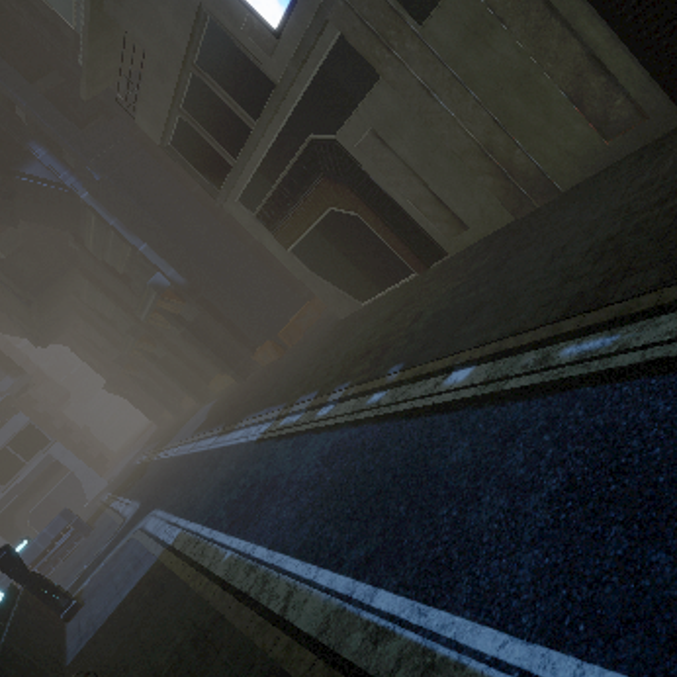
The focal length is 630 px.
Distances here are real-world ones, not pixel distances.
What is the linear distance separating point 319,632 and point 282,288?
24.1 meters

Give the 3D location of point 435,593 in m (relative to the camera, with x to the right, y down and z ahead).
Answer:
(0.94, 2.34, 6.02)

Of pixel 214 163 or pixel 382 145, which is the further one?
pixel 214 163

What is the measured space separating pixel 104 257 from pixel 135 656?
27928 millimetres

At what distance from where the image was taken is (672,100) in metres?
9.45

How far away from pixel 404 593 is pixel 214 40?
15.0m

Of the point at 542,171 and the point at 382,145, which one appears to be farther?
the point at 382,145

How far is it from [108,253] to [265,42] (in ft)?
77.3

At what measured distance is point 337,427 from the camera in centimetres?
1316

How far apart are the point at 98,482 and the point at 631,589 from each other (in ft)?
212

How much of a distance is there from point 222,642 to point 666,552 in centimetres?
722

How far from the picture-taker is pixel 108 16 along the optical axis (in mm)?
18974

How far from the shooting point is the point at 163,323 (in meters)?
37.0

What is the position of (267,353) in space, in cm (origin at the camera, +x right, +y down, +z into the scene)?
(-324, 56, 3115)

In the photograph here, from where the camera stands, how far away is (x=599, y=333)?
6994 millimetres

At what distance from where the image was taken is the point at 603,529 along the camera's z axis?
473cm

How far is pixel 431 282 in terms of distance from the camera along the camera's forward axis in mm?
16104

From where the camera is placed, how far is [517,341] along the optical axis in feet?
28.5

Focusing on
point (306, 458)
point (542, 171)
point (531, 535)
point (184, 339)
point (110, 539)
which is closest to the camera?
point (531, 535)

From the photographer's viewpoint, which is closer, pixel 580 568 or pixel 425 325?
pixel 580 568

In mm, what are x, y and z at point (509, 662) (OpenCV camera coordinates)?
(1256, 2302, 4628)

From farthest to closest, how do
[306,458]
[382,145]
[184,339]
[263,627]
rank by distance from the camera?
[184,339], [382,145], [306,458], [263,627]

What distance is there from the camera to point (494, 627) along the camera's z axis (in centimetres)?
503
